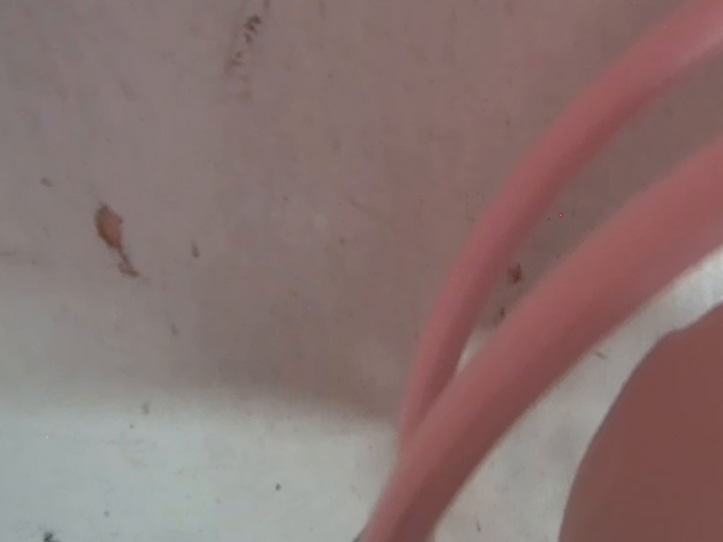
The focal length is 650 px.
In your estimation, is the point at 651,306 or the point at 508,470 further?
the point at 508,470

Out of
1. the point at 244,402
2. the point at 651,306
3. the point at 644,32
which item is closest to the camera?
the point at 644,32

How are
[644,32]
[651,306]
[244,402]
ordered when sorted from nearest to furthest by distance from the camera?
[644,32]
[651,306]
[244,402]

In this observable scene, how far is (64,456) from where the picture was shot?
129 mm

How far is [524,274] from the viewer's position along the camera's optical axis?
96mm

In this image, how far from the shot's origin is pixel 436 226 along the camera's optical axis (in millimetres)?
93

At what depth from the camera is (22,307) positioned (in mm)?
113

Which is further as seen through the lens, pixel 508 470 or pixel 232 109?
pixel 508 470

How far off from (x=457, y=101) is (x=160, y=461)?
0.261 feet

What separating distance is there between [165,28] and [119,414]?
6.2 centimetres

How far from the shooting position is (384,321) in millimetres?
104

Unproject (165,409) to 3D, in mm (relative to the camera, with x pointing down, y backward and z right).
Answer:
(20, -120, -29)

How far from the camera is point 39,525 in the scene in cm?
13.9

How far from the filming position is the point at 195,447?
12.4 cm

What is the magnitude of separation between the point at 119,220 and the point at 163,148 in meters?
0.01

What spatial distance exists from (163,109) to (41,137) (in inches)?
0.66

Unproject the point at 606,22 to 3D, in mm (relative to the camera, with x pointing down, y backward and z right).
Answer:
(-29, -73, 30)

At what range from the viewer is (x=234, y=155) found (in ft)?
0.30

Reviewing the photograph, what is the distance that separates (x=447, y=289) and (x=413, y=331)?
1.0 centimetres

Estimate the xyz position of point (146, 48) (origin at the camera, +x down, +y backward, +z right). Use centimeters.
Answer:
(-2.6, -8.7, -2.5)

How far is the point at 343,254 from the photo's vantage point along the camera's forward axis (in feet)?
0.32

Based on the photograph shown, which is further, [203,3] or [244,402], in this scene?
[244,402]
